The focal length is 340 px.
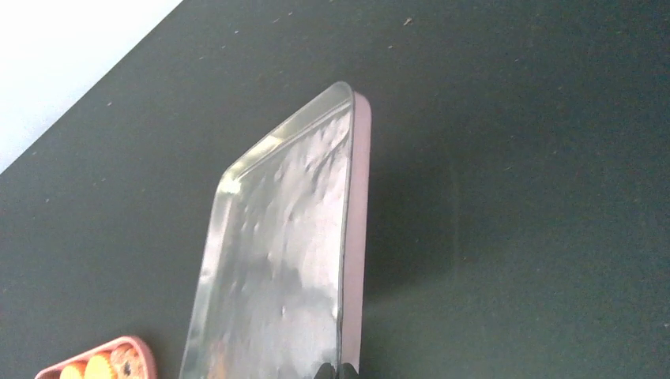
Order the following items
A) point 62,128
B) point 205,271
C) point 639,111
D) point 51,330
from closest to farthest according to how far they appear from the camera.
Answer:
1. point 639,111
2. point 205,271
3. point 51,330
4. point 62,128

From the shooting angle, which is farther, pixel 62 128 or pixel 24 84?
pixel 62 128

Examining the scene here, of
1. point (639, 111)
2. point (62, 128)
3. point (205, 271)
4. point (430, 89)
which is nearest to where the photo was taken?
point (639, 111)

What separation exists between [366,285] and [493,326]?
75 millimetres

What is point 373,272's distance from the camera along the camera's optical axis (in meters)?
0.219

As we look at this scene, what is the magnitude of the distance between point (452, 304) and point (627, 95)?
0.138m

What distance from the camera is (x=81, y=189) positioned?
418 mm

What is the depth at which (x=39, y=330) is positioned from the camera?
423mm

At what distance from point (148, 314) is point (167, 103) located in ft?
0.692

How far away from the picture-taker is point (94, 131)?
422mm

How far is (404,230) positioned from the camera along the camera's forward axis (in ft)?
0.696

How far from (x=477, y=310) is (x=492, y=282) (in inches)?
0.70

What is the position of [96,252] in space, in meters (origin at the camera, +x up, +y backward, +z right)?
(-0.069, -0.381, -0.264)

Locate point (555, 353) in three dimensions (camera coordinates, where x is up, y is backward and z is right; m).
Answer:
(-0.080, -0.167, 0.110)

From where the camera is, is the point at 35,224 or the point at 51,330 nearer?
the point at 51,330

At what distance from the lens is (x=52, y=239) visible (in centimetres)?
43.7

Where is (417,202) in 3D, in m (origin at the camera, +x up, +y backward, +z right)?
(-0.007, -0.211, 0.053)

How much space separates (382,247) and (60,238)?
431mm

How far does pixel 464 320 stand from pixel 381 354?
55 millimetres

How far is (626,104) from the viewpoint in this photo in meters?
0.166

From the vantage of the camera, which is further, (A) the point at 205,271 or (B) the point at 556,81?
(A) the point at 205,271

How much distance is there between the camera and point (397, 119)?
0.737 ft

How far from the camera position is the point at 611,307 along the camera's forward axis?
0.159 metres
